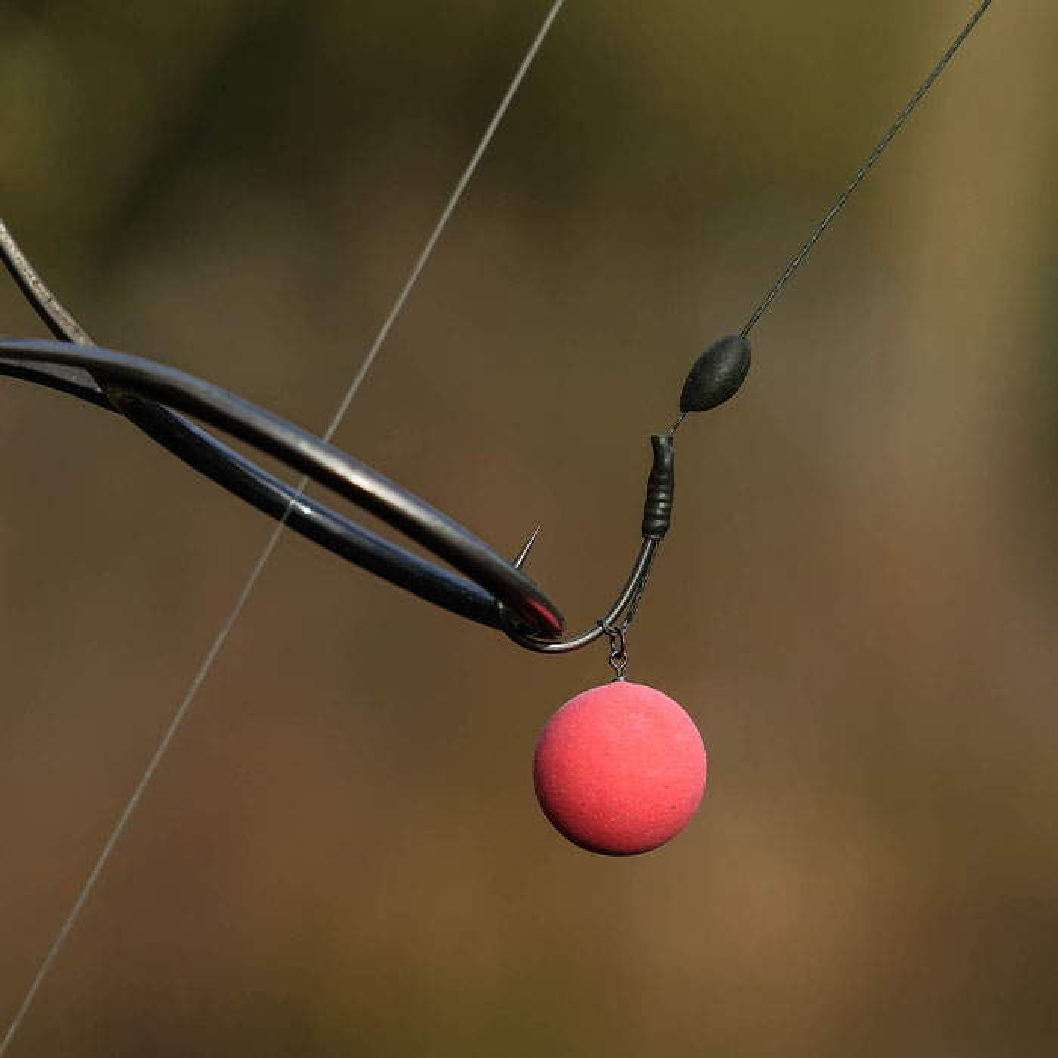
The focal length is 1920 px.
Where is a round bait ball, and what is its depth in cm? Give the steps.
Pixel: (620, 768)
Edge pixels: (546, 815), (692, 723)
Size in pixels = √((692 - 546)² + (815 - 723)²) = 173 px
Physical size ≈ 1.5 cm
Depth = focal length · physical size / size in pixels = 1920 · 1.5 / 173 = 16.6 cm
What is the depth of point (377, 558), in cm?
17.0
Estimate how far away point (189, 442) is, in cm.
16.8
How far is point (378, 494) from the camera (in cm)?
14.5
